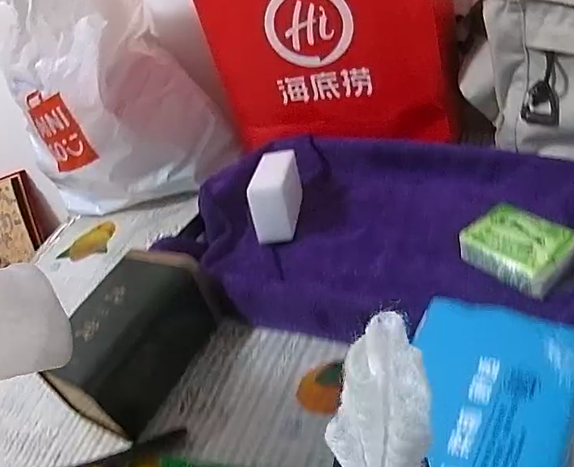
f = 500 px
closer to camera (pixel 336,333 vs pixel 305,449): pixel 305,449
viewer distance to pixel 345,204: 44.7 centimeters
farther one between pixel 21,2 and pixel 187,54: pixel 187,54
line length pixel 305,449 to pixel 187,54: 52.3 centimeters
range pixel 336,333 to pixel 441,39: 28.6 centimeters
